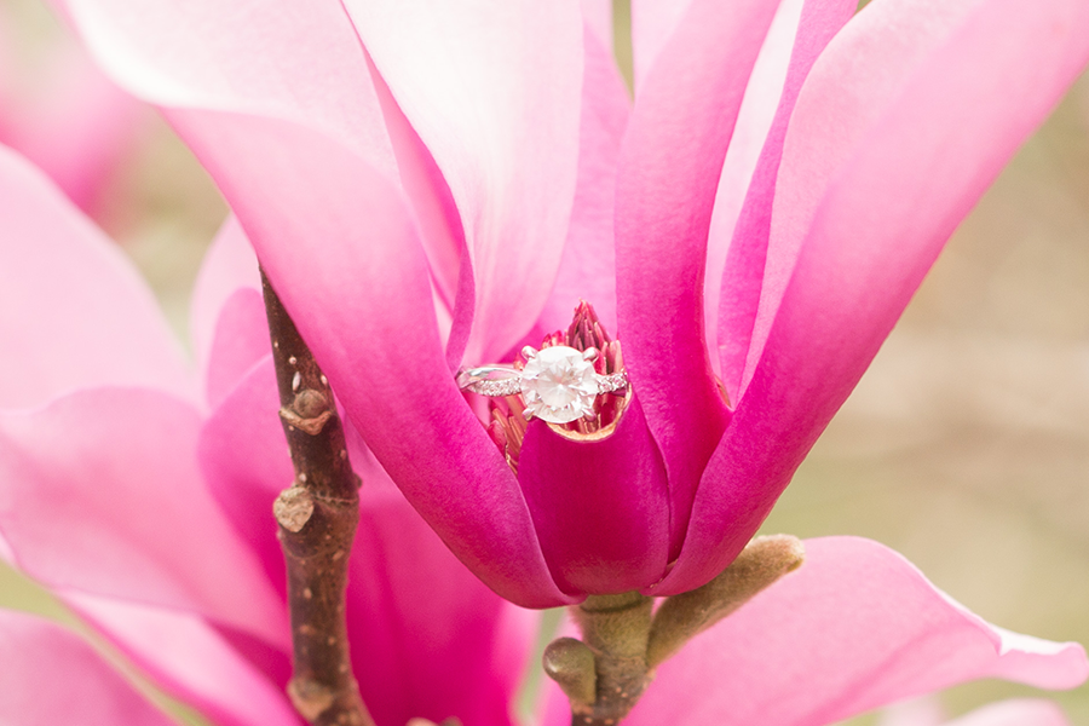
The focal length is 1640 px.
The camera's distance to the magnolia petal at (376,333) comes out to 0.169m.
